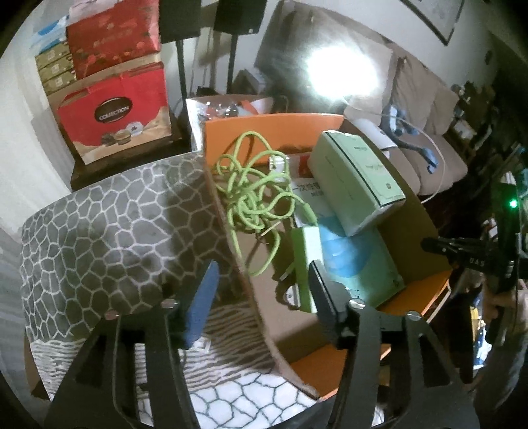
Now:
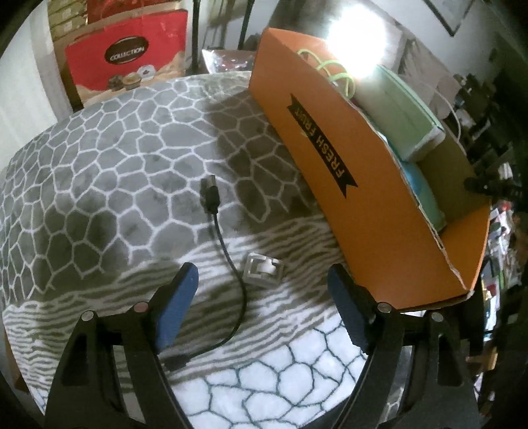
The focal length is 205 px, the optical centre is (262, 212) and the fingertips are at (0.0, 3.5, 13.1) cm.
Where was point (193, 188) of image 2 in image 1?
[154, 281]
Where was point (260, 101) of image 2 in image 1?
[210, 192]
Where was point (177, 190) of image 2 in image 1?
[144, 281]
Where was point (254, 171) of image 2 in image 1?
[197, 267]
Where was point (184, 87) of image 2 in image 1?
[150, 177]
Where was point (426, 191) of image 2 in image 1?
[376, 260]
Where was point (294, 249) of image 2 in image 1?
[221, 328]
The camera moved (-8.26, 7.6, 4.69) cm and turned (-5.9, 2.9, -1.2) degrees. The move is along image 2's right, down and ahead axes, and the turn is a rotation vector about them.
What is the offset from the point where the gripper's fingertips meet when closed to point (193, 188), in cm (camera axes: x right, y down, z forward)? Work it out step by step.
Same point in image 1: (154, 281)
Lens distortion: too large to triangulate
Depth by eye: about 16.1 cm
Right of the camera: about -5.6 cm
Down from the camera: about -2.0 cm
Offset = (right, down, depth) - fingertips = (-5.6, -2.0, 16.1) - (0.0, 3.5, 13.1) = (-5.6, -5.5, 3.0) cm
Between the fingers? no
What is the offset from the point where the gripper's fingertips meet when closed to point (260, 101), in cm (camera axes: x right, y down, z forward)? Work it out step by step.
Same point in image 1: (210, 192)
Lens distortion: too large to triangulate
Depth by eye: about 21.8 cm
Right of the camera: about -0.2 cm
Down from the camera: about -13.3 cm
Offset = (right, down, depth) - fingertips = (-0.2, -13.3, 21.8) - (0.0, 3.5, 13.1) = (-0.2, -16.8, 8.7) cm
Between the fingers? no
